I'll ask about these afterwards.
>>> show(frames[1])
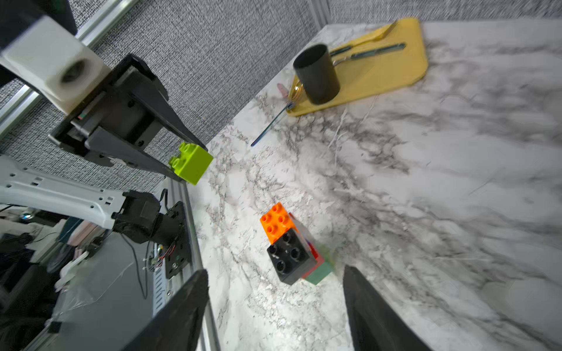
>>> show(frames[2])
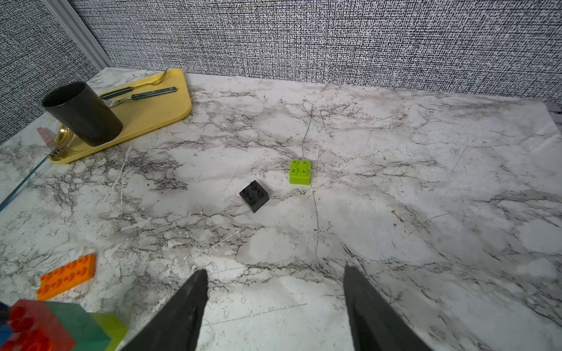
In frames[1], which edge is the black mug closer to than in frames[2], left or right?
right
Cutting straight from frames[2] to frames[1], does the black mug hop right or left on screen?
right
